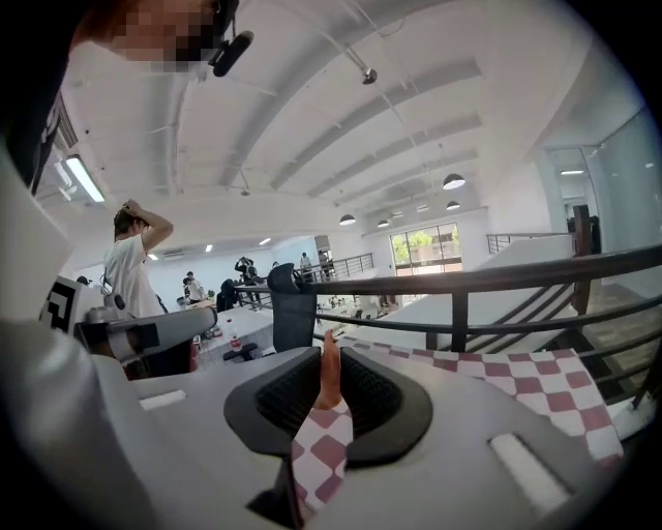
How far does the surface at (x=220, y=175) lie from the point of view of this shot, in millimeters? 2841 mm
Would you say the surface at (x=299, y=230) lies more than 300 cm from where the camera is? Yes
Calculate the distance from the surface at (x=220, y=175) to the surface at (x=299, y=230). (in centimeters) 269.2 cm
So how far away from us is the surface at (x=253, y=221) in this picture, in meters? 3.938 m
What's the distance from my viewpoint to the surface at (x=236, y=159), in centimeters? 256.4 cm
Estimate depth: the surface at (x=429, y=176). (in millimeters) 4003 mm
